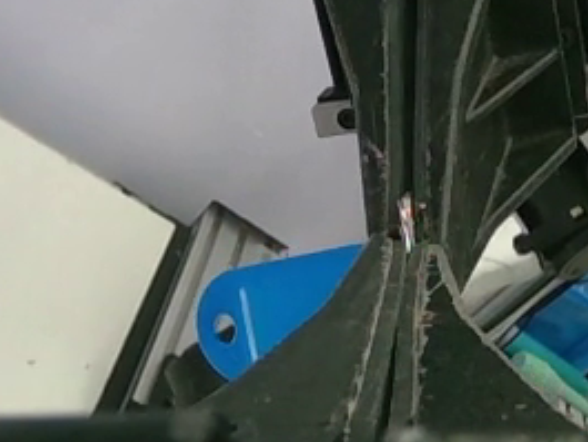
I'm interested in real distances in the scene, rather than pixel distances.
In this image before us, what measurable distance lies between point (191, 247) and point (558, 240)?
0.406 m

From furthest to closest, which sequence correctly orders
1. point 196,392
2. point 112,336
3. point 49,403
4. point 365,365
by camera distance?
1. point 112,336
2. point 49,403
3. point 196,392
4. point 365,365

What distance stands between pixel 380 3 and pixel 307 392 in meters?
0.112

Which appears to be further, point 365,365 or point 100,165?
point 100,165

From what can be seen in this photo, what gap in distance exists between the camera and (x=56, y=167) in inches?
32.25

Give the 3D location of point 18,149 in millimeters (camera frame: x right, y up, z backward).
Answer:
(-237, 64, -808)

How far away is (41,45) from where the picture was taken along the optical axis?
0.829 m

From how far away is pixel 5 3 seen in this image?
811 mm

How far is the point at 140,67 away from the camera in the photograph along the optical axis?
826 mm

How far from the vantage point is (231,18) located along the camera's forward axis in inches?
30.76

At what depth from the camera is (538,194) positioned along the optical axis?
21.49 inches

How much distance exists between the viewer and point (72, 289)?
2.444 feet

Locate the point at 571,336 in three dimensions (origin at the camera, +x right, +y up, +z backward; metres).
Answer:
(0.377, -0.158, -1.160)

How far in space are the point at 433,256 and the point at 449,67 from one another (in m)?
0.051

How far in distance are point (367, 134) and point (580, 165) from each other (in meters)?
0.399

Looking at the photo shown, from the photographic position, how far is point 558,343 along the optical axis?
45.80 inches

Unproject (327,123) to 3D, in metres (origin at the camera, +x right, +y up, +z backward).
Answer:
(0.010, 0.027, -0.244)

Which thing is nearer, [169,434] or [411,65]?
[169,434]

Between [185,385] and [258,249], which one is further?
[258,249]

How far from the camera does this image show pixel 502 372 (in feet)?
0.288

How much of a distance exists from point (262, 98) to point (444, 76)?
66.6 centimetres

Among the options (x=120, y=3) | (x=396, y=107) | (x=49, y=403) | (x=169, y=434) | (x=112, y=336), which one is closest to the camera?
(x=169, y=434)

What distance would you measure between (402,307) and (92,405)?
0.615 m
